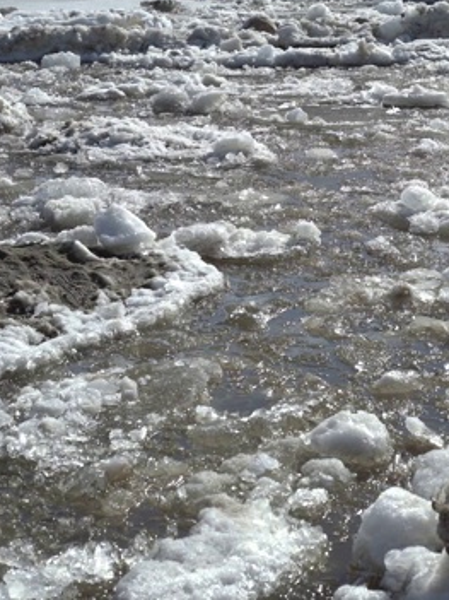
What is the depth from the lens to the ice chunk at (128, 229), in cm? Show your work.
Edge pixels: (94, 233), (155, 233)
Physical size across the view ≈ 29.0 cm
Size in the image = 155 - 94 = 61 px
Focal length ≈ 1110 px
Depth = focal length * physical size / size in the image = 1110 * 29.0 / 61 = 527.7 cm
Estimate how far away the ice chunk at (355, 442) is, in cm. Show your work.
Edge pixels: (307, 438), (391, 438)
Physical size across the view ≈ 25.8 cm
Size in the image = 391 - 307 = 84 px
Depth = focal length * physical size / size in the image = 1110 * 25.8 / 84 = 340.9 cm
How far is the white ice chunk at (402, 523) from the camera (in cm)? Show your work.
Edge pixels: (352, 542), (442, 542)
Physical size across the view ≈ 22.6 cm
Size in the image = 442 - 352 = 90 px
Depth = focal length * physical size / size in the image = 1110 * 22.6 / 90 = 278.7 cm
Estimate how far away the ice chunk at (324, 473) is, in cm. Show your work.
Edge pixels: (300, 472), (354, 475)
Physical size across the view ≈ 15.9 cm
Size in the image = sqrt((354 - 300)^2 + (475 - 472)^2) = 54 px
Depth = focal length * physical size / size in the image = 1110 * 15.9 / 54 = 326.8 cm
